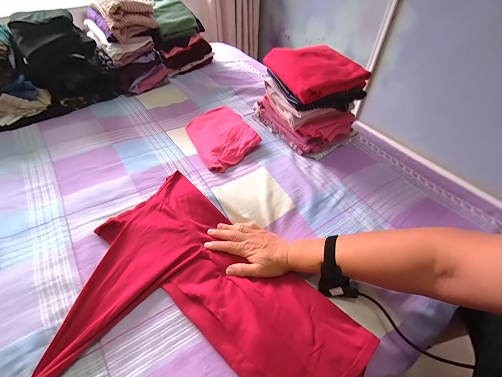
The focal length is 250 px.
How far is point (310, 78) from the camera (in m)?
0.59
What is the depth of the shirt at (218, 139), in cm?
72.0
